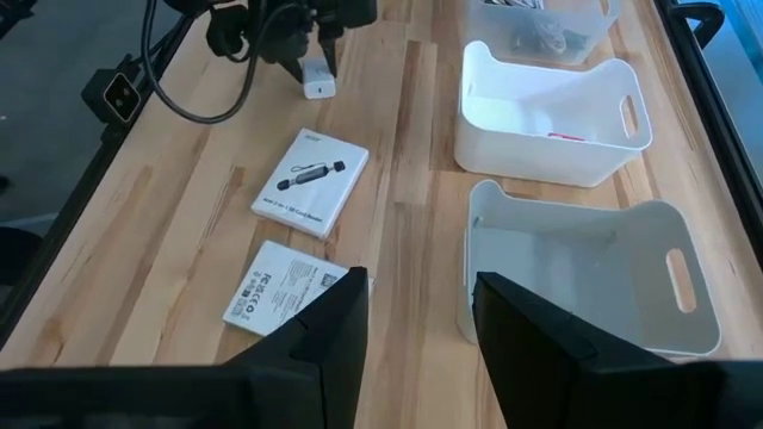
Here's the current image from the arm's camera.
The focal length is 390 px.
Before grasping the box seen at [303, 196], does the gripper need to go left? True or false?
True
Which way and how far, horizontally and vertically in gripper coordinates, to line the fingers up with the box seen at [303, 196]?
Move the gripper 0.100 meters to the left and 0.067 meters down.
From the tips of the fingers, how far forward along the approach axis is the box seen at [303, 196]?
0.288 meters from the fingertips.
